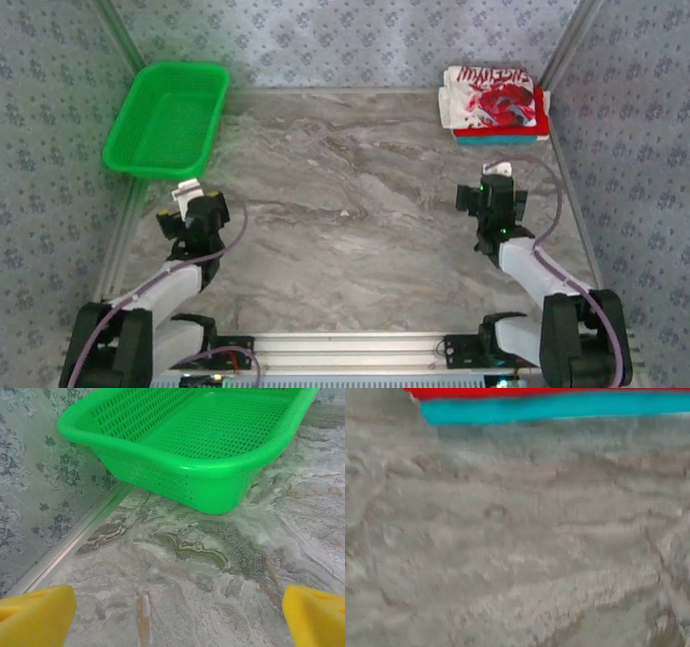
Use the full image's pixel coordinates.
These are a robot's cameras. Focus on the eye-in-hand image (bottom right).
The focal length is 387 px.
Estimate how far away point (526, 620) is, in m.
0.207
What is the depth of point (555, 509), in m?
0.249
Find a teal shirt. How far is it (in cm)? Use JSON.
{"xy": [566, 406], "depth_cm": 26.8}
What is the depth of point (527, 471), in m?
0.262
